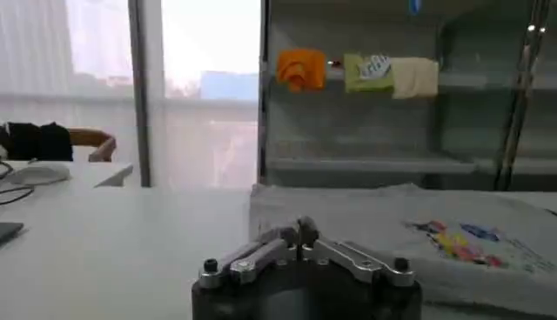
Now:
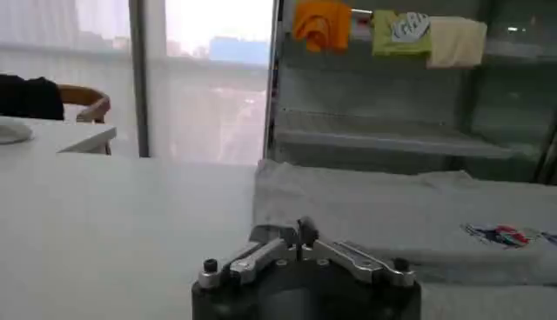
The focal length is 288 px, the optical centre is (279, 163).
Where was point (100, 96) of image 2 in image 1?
[106, 137]
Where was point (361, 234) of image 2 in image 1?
[328, 231]
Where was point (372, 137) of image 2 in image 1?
[352, 161]
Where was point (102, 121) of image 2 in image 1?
[109, 159]
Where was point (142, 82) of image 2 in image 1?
[143, 122]
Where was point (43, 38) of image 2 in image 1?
[54, 88]
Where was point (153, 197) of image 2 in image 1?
[176, 215]
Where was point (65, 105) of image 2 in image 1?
[74, 147]
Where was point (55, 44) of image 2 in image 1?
[64, 93]
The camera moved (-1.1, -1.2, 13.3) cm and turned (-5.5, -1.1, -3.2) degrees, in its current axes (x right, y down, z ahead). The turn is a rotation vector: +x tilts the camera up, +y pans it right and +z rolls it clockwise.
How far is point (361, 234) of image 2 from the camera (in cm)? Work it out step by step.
Same point in image 1: (328, 231)
Lens distortion: small
Without the rotation = (328, 231) rotated by (5.5, 1.1, 3.2) degrees = (330, 205)
Disparity in x = 330 - 361 = -31 px
Pixels from centre = 330 - 279 = 51 px
Depth = (focal length * move right - pixels from centre * move ahead) / disparity = (288 * (-1.1) - 51 * 13.3) / (-31) = (-316.8 - 678.3) / (-31) = -995.1 / (-31) = 32.1 cm
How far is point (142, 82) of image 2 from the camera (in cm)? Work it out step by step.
Same point in image 1: (143, 122)
Lens distortion: small
Without the rotation = (143, 122) rotated by (5.5, 1.1, 3.2) degrees = (150, 86)
Disparity in x = 150 - 142 = 8 px, too small to triangulate
Depth ~ 152.5 cm
